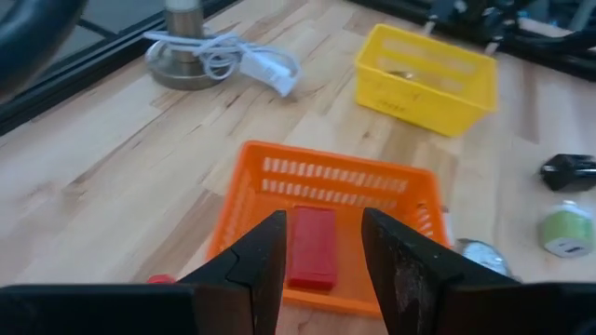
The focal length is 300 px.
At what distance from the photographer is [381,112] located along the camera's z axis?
365 millimetres

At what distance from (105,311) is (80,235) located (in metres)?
0.252

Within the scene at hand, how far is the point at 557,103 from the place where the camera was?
1.403 feet

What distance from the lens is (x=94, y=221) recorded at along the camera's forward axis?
0.242m

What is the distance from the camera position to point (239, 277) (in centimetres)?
5.9

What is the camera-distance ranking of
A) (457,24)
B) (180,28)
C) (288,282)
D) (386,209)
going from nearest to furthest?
1. (288,282)
2. (386,209)
3. (180,28)
4. (457,24)

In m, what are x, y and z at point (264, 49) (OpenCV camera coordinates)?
(-0.043, -0.147, 0.365)

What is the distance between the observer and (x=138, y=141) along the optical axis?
29.8 cm

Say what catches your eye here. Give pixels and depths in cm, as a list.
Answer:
- orange basket (326, 181): 25.6 cm
- red block (309, 244): 23.1 cm

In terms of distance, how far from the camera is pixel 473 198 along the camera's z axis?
0.301 m

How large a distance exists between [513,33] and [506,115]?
21.0 cm

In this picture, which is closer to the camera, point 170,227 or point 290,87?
point 170,227

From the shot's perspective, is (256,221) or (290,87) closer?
(256,221)

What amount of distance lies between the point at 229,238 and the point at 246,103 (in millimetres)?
192

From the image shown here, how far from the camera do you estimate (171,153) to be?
0.295m

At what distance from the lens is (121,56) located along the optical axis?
1.196ft

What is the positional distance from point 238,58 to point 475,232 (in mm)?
311

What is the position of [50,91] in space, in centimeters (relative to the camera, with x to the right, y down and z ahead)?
(-25.9, -8.2, 31.0)
